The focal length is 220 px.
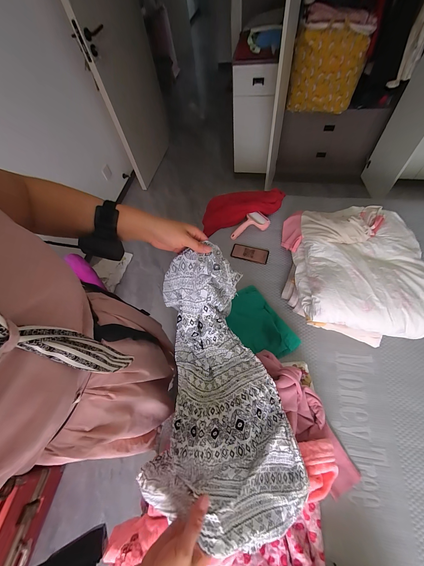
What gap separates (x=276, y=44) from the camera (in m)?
1.032

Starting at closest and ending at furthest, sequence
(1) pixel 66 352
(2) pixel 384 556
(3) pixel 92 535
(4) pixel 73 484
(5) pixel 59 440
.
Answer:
1. (1) pixel 66 352
2. (3) pixel 92 535
3. (5) pixel 59 440
4. (2) pixel 384 556
5. (4) pixel 73 484

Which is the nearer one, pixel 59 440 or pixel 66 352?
pixel 66 352

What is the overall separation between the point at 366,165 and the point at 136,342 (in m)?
1.946

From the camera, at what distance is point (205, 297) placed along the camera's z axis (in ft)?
1.467

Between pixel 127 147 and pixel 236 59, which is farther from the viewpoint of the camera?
pixel 127 147

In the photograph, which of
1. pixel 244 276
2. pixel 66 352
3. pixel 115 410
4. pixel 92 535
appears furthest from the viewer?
pixel 244 276

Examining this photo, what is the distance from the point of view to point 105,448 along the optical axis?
424 mm

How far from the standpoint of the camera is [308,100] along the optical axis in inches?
51.94

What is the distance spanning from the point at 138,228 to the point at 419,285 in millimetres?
819

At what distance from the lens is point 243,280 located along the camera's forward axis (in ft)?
2.979

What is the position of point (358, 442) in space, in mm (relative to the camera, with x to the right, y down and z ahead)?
(421, 461, 603)

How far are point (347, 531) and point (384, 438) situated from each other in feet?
0.816

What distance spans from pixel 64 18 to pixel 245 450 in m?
1.898

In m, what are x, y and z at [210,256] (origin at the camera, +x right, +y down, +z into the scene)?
(-0.002, -0.048, 0.438)

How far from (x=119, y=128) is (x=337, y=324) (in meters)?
1.800

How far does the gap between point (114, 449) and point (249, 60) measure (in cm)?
153.2

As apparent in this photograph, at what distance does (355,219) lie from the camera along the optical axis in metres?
0.744

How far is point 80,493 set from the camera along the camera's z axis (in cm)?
101.9

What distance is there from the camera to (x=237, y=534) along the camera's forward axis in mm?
316

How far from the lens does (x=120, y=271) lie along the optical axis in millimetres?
1577

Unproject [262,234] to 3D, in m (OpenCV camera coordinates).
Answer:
(0.231, -0.214, 1.013)

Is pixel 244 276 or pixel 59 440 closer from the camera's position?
pixel 59 440
